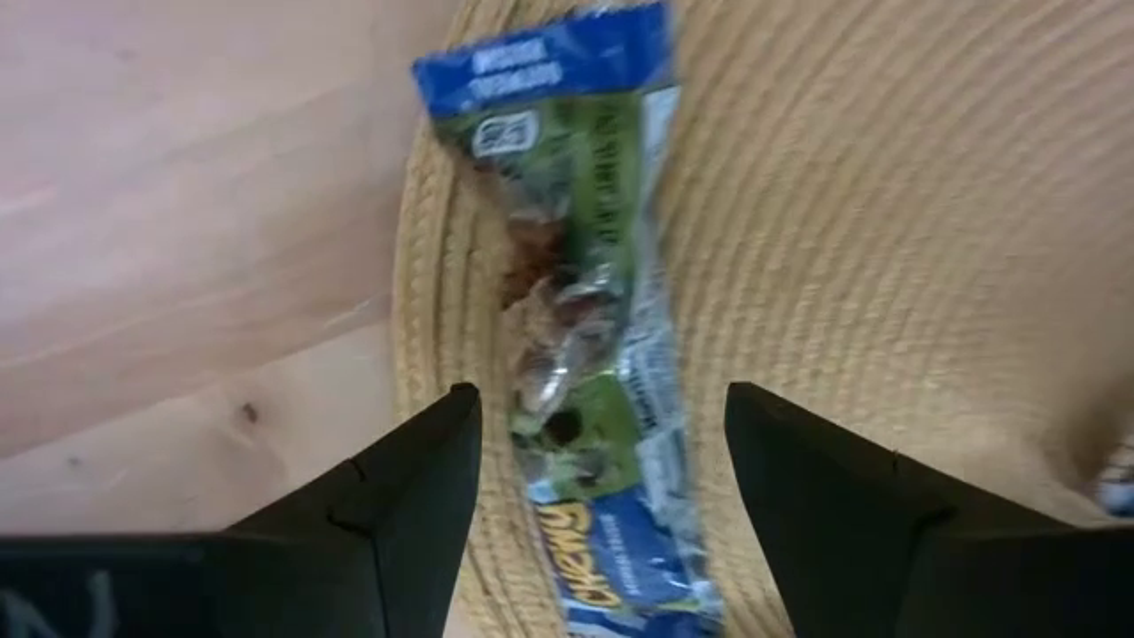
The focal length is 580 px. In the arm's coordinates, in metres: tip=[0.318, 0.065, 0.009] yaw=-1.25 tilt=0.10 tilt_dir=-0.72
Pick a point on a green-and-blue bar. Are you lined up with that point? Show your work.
Green-and-blue bar: pixel (594, 337)
Spot straight below the gripper: (617, 409)
Offset right in the image: about -0.004 m
Offset up in the image: about 0.015 m
Image right, in the arm's axes = (cos(yaw), sin(yaw)) = (cos(-1.25), sin(-1.25)) = (0.315, -0.949)
Image up, in the arm's axes = (-sin(yaw), cos(yaw)) = (0.949, 0.315)
Move = offset right * image right + offset up * image up = -0.004 * (0.315, -0.949) + 0.015 * (0.949, 0.315) = (0.013, 0.009) m
New position = tip + move = (0.318, 0.065) + (0.013, 0.009) = (0.331, 0.074) m
Distance to move = sqrt(0.013^2 + 0.009^2) = 0.016 m
Lined up (within 0.02 m)? 0.016 < 0.02, so yes
